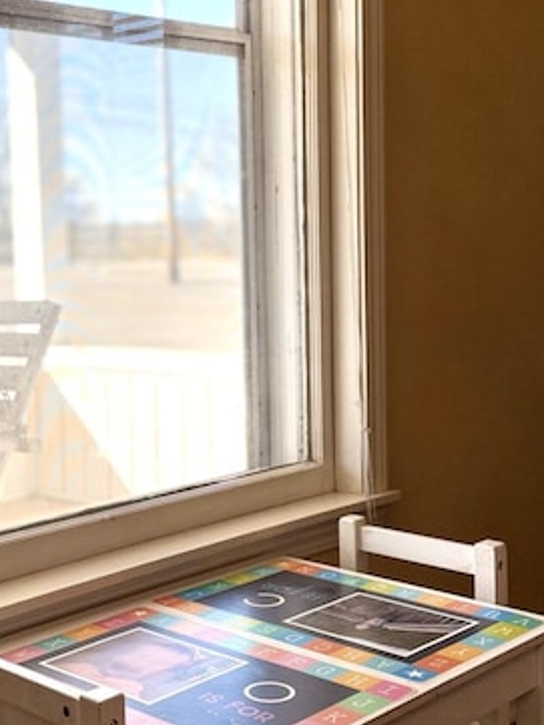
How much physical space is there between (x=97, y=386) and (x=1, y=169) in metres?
0.43

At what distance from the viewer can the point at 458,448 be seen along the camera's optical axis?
2.77 m

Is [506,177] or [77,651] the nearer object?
[77,651]

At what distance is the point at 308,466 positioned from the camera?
8.09ft

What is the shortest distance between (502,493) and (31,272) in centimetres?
131

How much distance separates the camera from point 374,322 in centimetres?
246

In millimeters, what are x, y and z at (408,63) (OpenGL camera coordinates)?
(283, 624, -2541)

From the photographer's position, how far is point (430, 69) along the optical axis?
8.53 ft

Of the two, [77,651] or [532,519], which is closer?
[77,651]

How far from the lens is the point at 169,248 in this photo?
93.3 inches

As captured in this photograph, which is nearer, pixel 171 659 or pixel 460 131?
pixel 171 659

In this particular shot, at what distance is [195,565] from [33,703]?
64 centimetres

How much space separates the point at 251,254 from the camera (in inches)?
96.3

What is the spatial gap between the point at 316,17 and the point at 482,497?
116cm

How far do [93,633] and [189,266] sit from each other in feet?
2.72

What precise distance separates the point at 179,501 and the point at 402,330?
26.4 inches

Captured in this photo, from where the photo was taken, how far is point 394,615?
193 cm

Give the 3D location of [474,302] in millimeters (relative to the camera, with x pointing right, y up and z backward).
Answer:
(456, 138, -2785)

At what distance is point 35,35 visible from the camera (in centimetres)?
204

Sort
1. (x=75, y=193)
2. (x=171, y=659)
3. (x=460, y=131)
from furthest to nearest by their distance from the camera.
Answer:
(x=460, y=131) > (x=75, y=193) > (x=171, y=659)

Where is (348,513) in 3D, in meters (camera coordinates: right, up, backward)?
(0.15, -0.30, -2.43)

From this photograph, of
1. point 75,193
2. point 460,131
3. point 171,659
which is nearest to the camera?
point 171,659

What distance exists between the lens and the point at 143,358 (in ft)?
7.59
